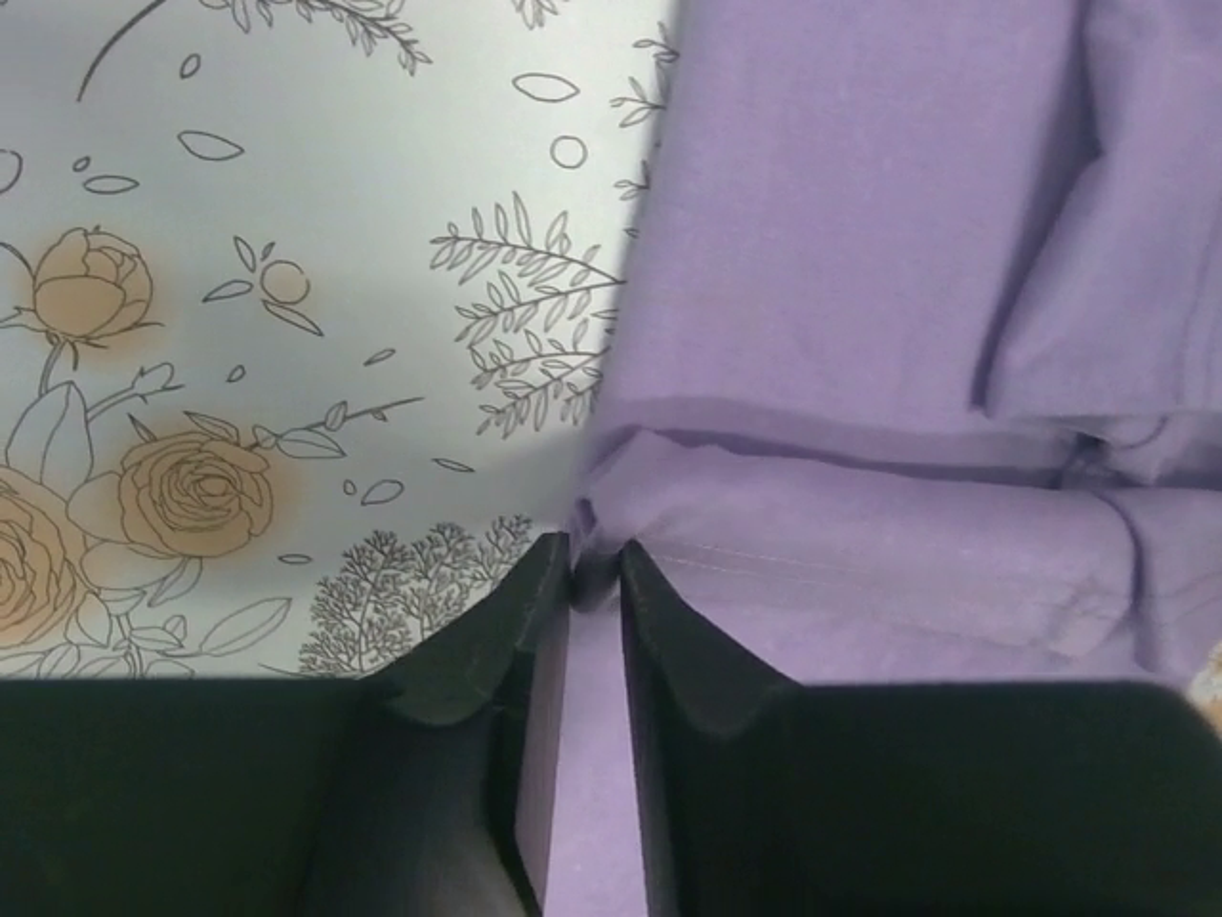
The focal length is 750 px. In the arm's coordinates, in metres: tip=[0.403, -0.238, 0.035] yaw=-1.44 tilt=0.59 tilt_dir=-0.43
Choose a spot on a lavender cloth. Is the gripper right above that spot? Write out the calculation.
Lavender cloth: pixel (923, 258)
Spot straight below the gripper: (579, 541)
Gap right in the image ≈ 0.080 m
Gap up in the image ≈ 0.054 m
Image right, in the arm's axes = (cos(yaw), sin(yaw)) = (cos(-1.44), sin(-1.44)) = (0.130, -0.991)
Image up, in the arm's axes = (-sin(yaw), cos(yaw)) = (0.991, 0.130)
Move = gap right × image right + gap up × image up = 0.080 × (0.130, -0.991) + 0.054 × (0.991, 0.130) = (0.064, -0.072) m
Goal = tip + move = (0.403, -0.238) + (0.064, -0.072) = (0.467, -0.310) m
Distance to move = √(0.064² + (-0.072)²) = 0.096 m
Lined up (within 0.02 m)? 0.096 ≥ 0.02, so no
